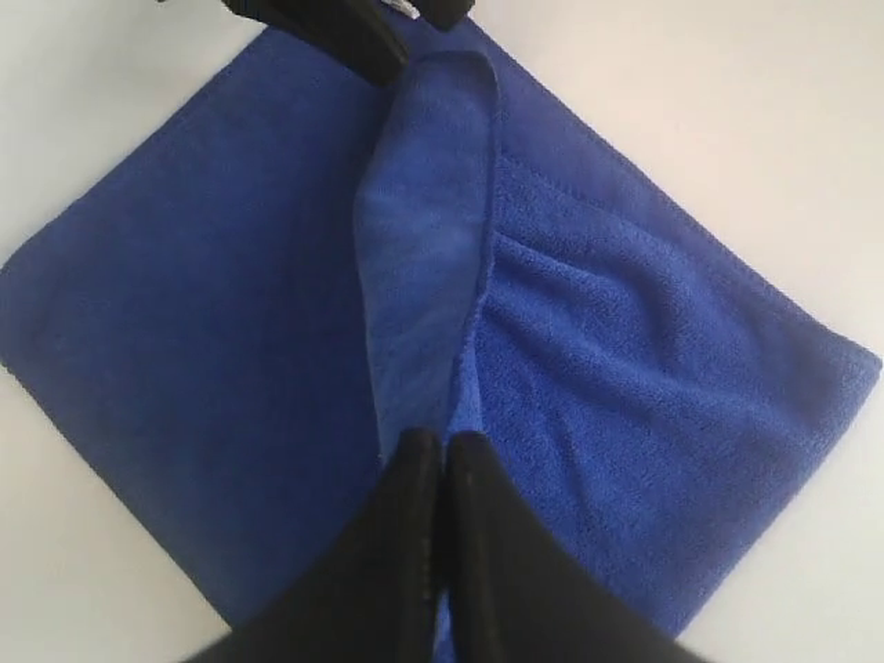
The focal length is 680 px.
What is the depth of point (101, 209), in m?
0.35
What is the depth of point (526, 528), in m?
0.09
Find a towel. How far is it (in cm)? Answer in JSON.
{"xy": [181, 318], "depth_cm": 33.2}
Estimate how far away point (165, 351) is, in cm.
33.0
